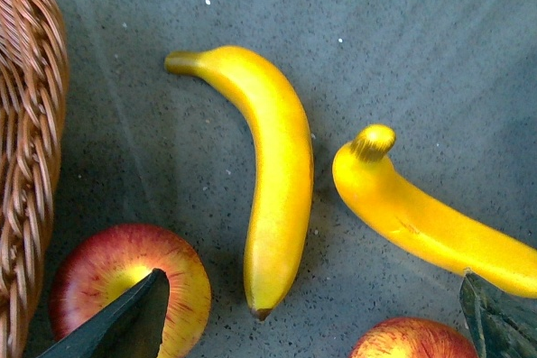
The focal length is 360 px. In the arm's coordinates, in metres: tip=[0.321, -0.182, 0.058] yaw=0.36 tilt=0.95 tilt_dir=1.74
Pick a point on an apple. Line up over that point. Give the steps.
Apple: pixel (109, 262)
Spot straight below the gripper: (230, 322)
Error right in the picture ~ -0.065 m
Error up in the picture ~ 0.018 m
Picture right, in the arm's axes = (cos(yaw), sin(yaw)) = (cos(0.36), sin(0.36)) = (0.936, 0.352)
Picture up, in the arm's axes = (-sin(yaw), cos(yaw)) = (-0.352, 0.936)
Move = error right * picture right + error up * picture up = -0.065 * (0.936, 0.352) + 0.018 * (-0.352, 0.936) = (-0.067, -0.006) m
New position = tip + move = (0.321, -0.182) + (-0.067, -0.006) = (0.254, -0.188) m
Distance to move = sqrt((-0.067)**2 + (-0.006)**2) = 0.067 m
Already lined up (within 0.02 m)? 0.067 >= 0.02, so no
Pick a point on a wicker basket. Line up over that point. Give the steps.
Wicker basket: pixel (29, 62)
Spot straight below the gripper: (230, 322)
Error right in the picture ~ -0.115 m
Error up in the picture ~ 0.106 m
Picture right, in the arm's axes = (cos(yaw), sin(yaw)) = (cos(0.36), sin(0.36)) = (0.936, 0.352)
Picture up, in the arm's axes = (-sin(yaw), cos(yaw)) = (-0.352, 0.936)
Move = error right * picture right + error up * picture up = -0.115 * (0.936, 0.352) + 0.106 * (-0.352, 0.936) = (-0.145, 0.059) m
New position = tip + move = (0.321, -0.182) + (-0.145, 0.059) = (0.176, -0.123) m
Distance to move = sqrt((-0.145)**2 + 0.059**2) = 0.157 m
Already lined up (within 0.02 m)? 0.157 >= 0.02, so no
